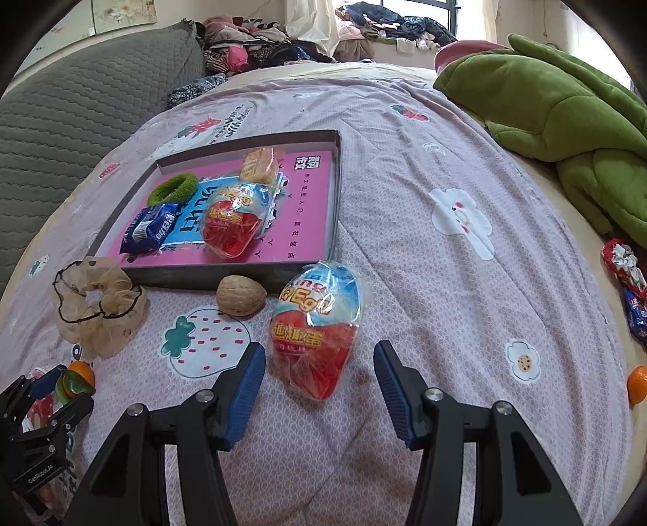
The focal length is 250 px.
Which of the wrapped toy egg and the wrapped biscuit is at the greater distance from the camera? Answer in a sentence.
Answer: Between the wrapped biscuit and the wrapped toy egg, the one that lies farther from the camera is the wrapped biscuit.
distance camera the blue snack packet
Answer in a sentence.
Answer: The z-distance from the camera to the blue snack packet is 21.2cm.
What would you say the width of the walnut is? Answer in a sentence.
Answer: The span of the walnut from edge to edge is 3.5cm.
How far is the walnut from me, looking through this camera? Tell me briefly.
Answer: The distance between the lens and the walnut is 15.9cm.
